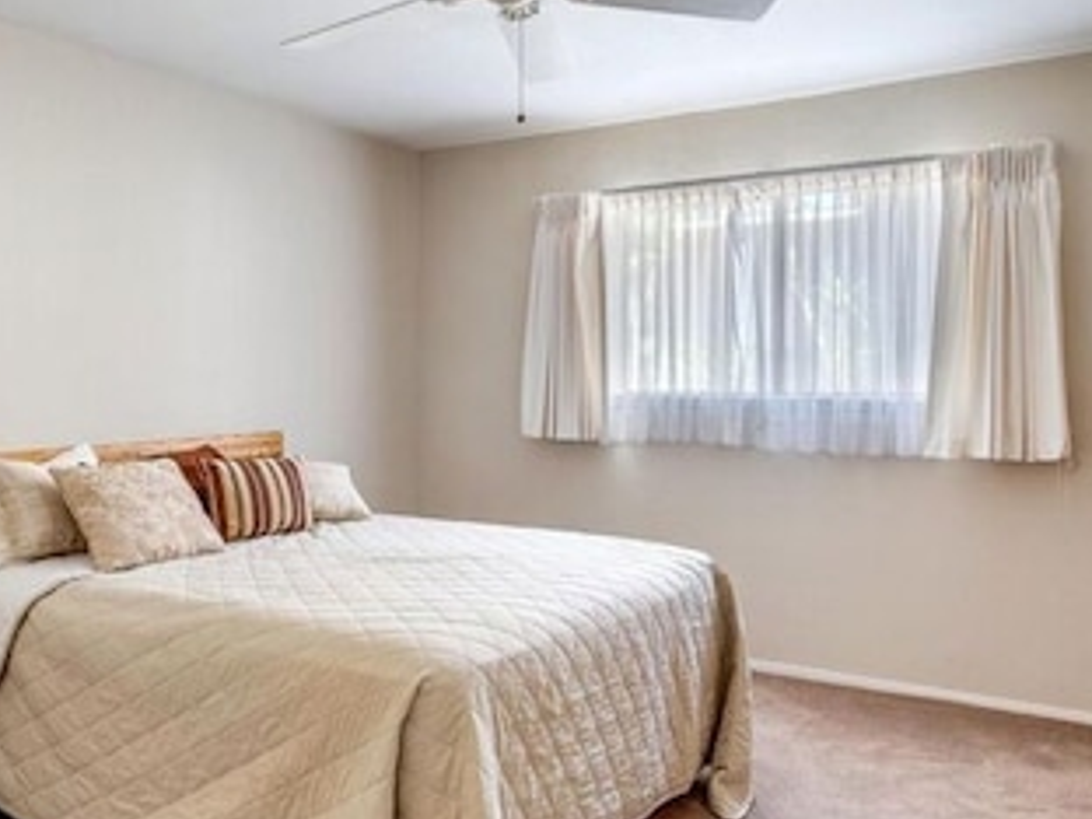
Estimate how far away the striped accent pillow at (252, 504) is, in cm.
350.2
